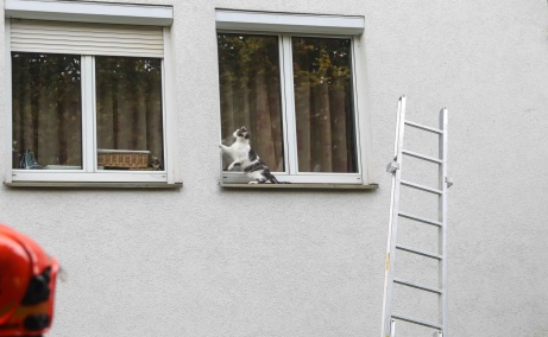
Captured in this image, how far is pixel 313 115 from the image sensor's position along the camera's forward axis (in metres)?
8.51

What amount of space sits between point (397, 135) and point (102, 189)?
6.31 ft

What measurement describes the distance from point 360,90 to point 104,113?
185 cm

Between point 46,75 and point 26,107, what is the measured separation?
256 mm

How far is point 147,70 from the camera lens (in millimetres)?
8128

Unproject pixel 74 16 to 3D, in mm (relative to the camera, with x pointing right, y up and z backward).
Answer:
(-1329, 1017, -7824)

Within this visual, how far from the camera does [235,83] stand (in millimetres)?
8373

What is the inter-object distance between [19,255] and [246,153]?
5.61 meters

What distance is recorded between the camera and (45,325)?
2552 mm

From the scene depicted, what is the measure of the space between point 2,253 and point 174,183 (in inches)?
207

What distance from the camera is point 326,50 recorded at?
8568mm

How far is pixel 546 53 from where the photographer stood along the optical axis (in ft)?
28.8

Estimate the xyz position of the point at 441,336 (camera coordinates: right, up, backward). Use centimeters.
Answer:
(100, -100, -706)

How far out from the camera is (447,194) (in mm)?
8296

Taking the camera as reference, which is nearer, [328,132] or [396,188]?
[396,188]

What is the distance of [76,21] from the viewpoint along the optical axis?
26.0 feet

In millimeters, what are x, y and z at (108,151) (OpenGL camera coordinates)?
(-1119, 117, -7979)

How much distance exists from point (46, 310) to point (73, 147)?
542cm

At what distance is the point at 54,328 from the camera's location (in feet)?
24.2
